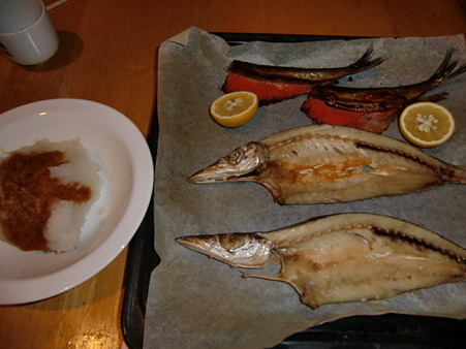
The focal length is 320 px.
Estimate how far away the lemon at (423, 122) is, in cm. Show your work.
Edges: (398, 124), (455, 124)
Physical size ≈ 6.4 cm
Size in pixels = 455 - 398 = 57 px
Distance = focal length * physical size / size in pixels = 320 * 6.4 / 57 = 35.9 cm
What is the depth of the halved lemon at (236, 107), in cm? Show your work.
Edges: (209, 108), (258, 108)
Physical size ≈ 5.6 cm
Size in pixels = 258 - 209 = 49 px
Distance = focal length * physical size / size in pixels = 320 * 5.6 / 49 = 36.6 cm
